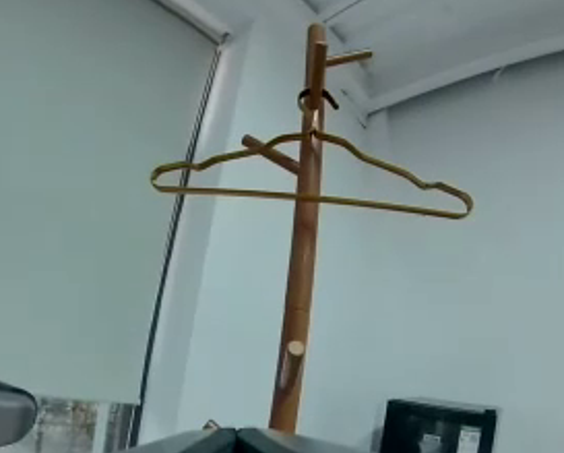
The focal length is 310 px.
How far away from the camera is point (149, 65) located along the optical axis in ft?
3.869

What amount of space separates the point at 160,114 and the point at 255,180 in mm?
473

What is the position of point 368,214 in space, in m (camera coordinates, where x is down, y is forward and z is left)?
(-0.078, 1.841, -0.509)

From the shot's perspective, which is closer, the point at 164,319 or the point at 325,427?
the point at 164,319

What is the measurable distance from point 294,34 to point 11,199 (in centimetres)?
153.2

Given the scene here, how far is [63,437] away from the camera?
2.655ft

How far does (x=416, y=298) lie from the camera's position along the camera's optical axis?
1.521 meters

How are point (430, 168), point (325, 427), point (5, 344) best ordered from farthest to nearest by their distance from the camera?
point (430, 168) > point (325, 427) > point (5, 344)

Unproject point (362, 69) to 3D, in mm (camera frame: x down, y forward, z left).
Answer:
(-1054, 2038, -549)

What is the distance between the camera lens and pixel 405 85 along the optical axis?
1.858 m

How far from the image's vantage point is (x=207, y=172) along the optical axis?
113.1 cm

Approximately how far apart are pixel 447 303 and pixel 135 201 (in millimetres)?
1444

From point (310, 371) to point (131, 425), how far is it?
752 millimetres

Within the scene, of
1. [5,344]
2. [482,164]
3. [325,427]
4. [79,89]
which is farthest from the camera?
[482,164]

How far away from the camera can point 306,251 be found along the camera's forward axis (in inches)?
15.46

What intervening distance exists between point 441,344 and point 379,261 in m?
0.567

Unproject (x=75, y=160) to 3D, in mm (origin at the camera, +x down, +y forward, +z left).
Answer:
(-241, 899, 668)

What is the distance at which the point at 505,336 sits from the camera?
1.181 metres

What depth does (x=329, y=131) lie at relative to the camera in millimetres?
1729

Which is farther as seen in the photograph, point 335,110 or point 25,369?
point 335,110

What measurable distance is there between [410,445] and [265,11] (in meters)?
1.992

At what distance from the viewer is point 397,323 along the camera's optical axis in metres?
1.530
